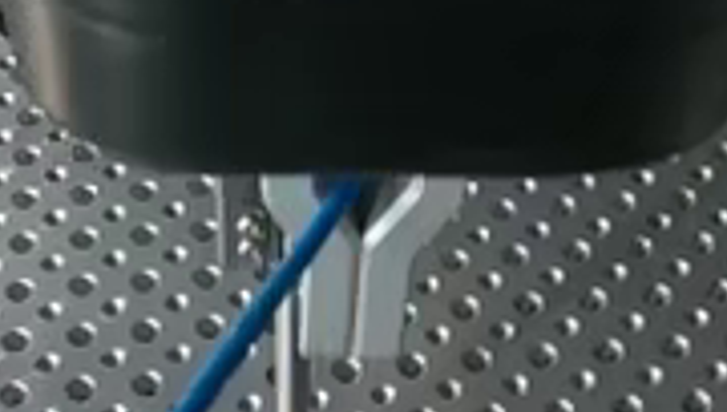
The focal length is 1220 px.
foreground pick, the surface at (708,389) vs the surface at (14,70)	surface at (708,389)
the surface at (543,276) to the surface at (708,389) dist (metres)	0.061
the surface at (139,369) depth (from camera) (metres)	0.365
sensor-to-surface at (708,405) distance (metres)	0.367
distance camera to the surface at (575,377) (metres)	0.373
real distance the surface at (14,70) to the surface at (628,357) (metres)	0.243
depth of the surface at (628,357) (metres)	0.377
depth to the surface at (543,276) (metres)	0.399
